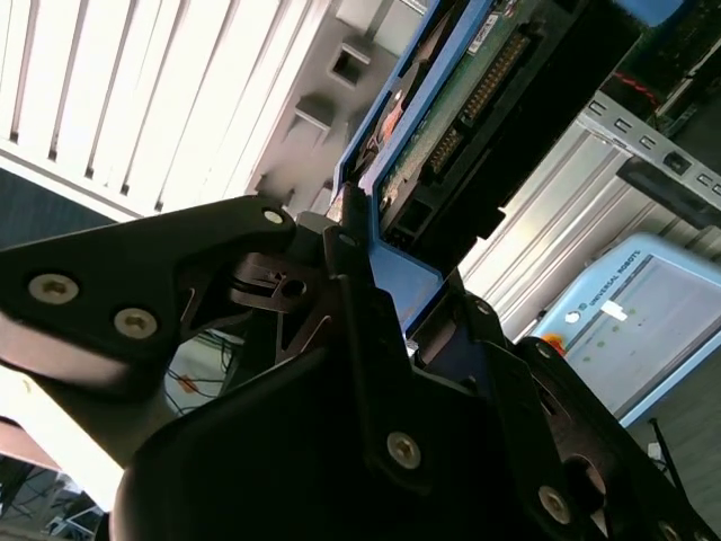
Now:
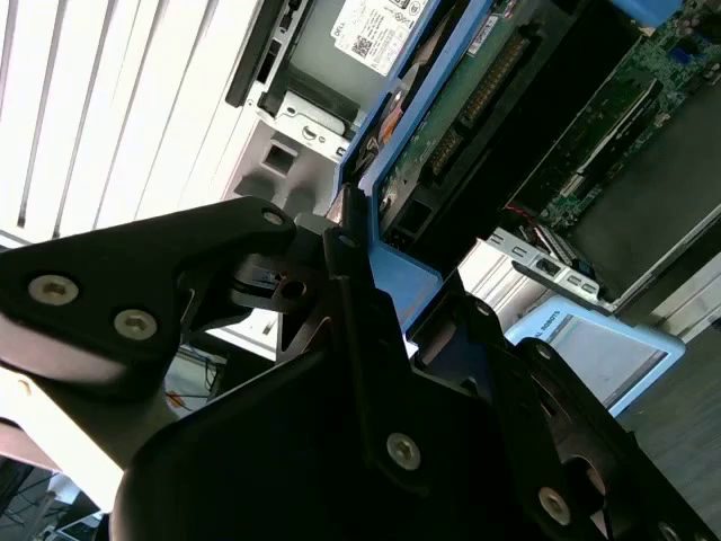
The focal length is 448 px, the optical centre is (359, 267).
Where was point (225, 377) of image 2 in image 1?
[244, 356]
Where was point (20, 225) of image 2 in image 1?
[52, 158]
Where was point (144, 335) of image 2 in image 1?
on the gripper
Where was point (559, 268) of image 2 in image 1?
[689, 164]
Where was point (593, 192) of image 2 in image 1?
[687, 112]
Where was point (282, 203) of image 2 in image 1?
[342, 128]
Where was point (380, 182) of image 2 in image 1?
moved
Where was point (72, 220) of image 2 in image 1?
[108, 151]
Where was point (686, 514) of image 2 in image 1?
on the gripper
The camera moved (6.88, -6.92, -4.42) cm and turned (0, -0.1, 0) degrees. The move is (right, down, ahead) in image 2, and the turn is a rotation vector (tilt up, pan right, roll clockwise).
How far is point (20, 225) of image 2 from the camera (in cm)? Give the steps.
Same point in image 1: (52, 158)
Lens distortion: small
Corrected for the turn = (52, 158) rotated by (0, 0.1, 0) degrees = (53, 158)
Parallax in y = 158 - 225 = -67 px
Pixels from centre = 158 - 267 = -109 px
Depth = (focal length · move down - pixels from centre · move ahead) / parallax = (448 · (-6.92) - (-109) · (-4.42)) / (-67) = (-3100.16 - 481.78) / (-67) = -3581.94 / (-67) = 53.5 cm
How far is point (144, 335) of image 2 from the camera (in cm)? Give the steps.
Same point in image 1: it moves with the camera, so can't triangulate
Depth by eye ≈ 6.8 cm
